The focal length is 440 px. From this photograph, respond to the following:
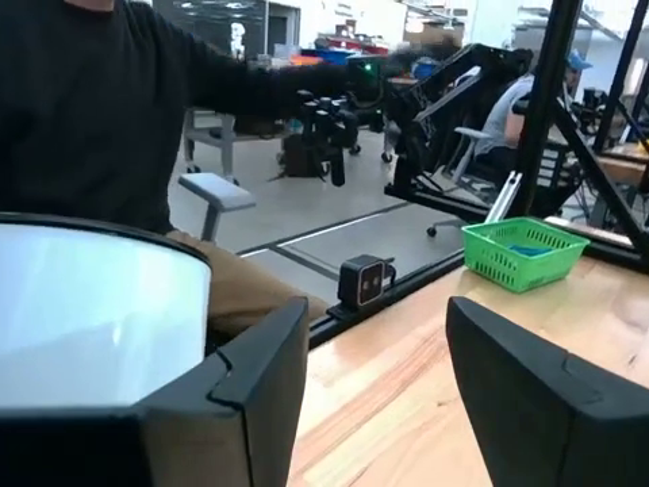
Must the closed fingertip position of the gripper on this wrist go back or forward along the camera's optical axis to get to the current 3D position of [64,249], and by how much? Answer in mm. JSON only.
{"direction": "forward", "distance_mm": 33}

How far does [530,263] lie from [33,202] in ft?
2.229

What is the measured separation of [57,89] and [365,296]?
49.9 centimetres

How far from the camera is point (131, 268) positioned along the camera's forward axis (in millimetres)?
150

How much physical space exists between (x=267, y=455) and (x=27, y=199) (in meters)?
0.698

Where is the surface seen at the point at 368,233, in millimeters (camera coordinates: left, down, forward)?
(-313, -72, 3093)

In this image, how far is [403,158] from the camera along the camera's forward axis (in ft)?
2.959

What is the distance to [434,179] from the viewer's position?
0.909 meters

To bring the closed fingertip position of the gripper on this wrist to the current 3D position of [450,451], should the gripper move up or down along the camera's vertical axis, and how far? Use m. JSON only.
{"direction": "down", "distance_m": 0.132}

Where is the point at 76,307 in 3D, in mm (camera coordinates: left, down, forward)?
(76, 20, 138)

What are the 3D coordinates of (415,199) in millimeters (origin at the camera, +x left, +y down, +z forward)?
(-191, -91, 906)

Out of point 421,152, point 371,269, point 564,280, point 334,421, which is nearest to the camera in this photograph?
point 334,421

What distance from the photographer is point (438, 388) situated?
14.81 inches

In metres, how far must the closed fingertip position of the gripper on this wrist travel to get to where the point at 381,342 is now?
0.337

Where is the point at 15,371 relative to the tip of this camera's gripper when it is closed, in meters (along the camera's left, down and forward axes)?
(0.103, 0.019, 0.020)

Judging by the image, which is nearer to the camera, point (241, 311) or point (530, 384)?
point (530, 384)

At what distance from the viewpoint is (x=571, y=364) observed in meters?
0.067

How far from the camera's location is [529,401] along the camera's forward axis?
6.7cm

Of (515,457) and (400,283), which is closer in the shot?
(515,457)

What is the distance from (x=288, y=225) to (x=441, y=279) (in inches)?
102.20

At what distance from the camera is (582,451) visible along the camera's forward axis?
5.4 centimetres

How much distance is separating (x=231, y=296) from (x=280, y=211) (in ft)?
8.133

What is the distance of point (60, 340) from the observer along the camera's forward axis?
0.134 meters

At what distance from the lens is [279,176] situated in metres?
4.261

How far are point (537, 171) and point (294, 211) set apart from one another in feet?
8.950

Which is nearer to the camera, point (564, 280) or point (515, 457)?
point (515, 457)

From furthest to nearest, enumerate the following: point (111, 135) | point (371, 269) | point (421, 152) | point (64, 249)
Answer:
point (421, 152)
point (111, 135)
point (371, 269)
point (64, 249)
